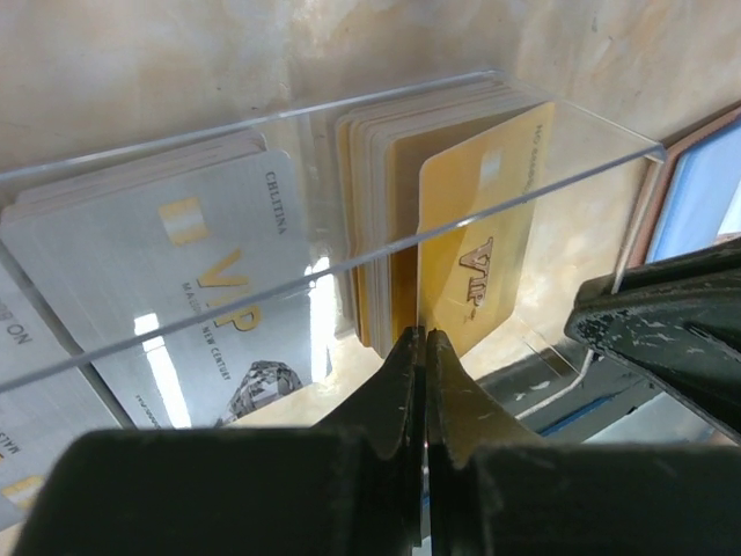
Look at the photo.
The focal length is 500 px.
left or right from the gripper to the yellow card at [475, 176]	Right.
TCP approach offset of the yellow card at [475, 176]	0.02 metres.
